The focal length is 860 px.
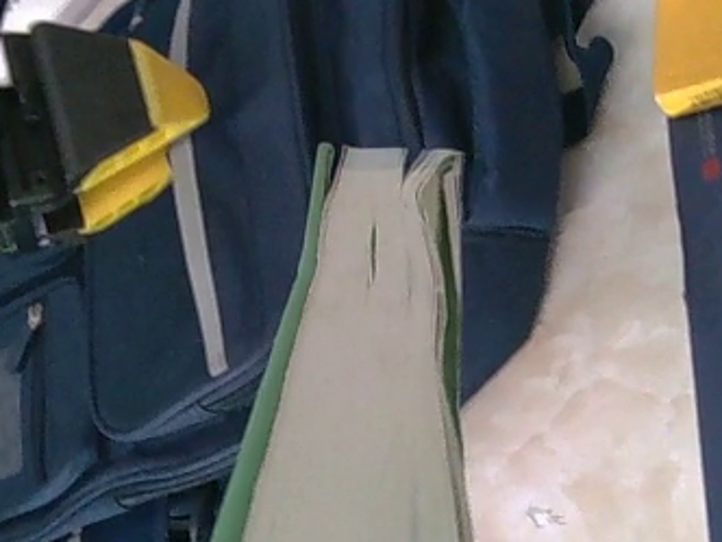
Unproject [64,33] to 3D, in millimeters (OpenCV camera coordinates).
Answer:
(-107, -85, 309)

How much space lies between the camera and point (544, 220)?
0.319 metres

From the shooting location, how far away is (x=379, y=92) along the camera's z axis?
336mm

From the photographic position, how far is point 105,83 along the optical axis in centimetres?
31.2

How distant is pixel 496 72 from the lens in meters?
0.314

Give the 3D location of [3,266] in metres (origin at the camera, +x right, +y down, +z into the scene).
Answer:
(-0.212, -0.003, 0.501)

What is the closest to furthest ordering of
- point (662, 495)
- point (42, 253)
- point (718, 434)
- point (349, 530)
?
1. point (349, 530)
2. point (718, 434)
3. point (662, 495)
4. point (42, 253)

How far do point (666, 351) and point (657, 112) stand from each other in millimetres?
90

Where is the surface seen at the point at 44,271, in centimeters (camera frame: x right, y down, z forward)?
(-17.5, 0.0, 46.9)

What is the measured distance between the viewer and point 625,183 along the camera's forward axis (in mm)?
324

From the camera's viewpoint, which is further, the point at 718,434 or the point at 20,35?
the point at 20,35

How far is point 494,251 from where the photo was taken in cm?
31.5

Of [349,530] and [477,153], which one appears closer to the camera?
[349,530]

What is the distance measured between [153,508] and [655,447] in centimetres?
24.4

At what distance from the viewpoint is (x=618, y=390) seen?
30.5cm

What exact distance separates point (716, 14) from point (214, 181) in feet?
0.651

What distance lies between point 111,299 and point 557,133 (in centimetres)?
22.1

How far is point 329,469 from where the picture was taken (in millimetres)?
79

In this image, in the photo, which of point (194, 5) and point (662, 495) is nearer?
point (662, 495)

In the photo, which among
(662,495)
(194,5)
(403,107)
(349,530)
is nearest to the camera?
(349,530)

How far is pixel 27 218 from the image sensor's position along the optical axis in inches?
12.57

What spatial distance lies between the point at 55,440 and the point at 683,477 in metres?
0.304

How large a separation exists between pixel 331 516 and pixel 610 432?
24.9cm
